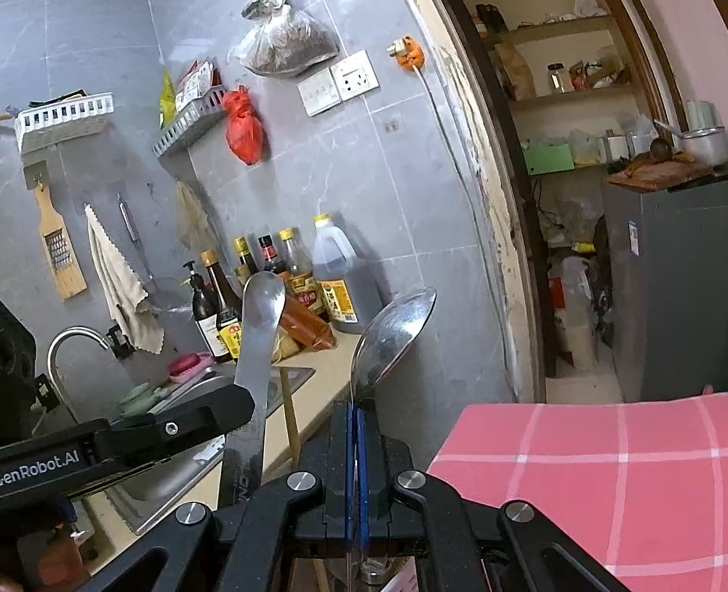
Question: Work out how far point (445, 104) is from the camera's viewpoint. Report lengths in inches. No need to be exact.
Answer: 22

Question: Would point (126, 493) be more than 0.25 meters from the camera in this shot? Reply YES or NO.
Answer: YES

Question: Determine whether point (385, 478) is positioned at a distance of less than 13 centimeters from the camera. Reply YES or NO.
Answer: YES

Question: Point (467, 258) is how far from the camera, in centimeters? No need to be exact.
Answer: 66

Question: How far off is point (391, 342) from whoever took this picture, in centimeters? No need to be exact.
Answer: 11

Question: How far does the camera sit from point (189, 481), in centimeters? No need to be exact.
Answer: 40

